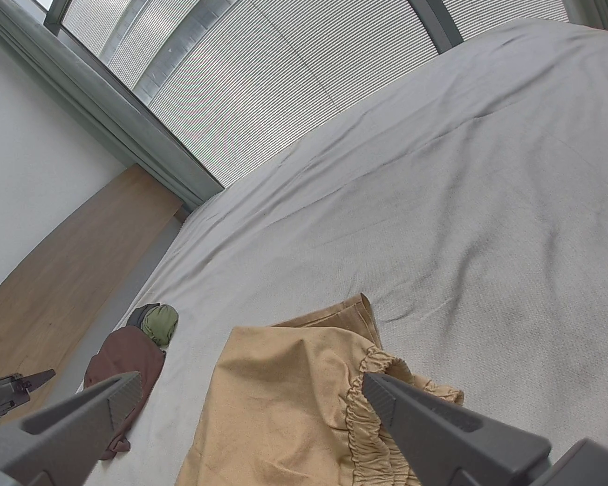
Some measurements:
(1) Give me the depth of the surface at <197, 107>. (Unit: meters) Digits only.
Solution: 1.090
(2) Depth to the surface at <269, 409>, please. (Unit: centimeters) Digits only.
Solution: 20.7
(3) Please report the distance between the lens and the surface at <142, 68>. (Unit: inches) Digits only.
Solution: 37.4
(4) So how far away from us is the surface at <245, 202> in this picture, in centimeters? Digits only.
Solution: 81.4
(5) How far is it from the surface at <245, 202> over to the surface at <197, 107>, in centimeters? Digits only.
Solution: 72.4
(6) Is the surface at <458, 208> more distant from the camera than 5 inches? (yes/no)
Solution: yes
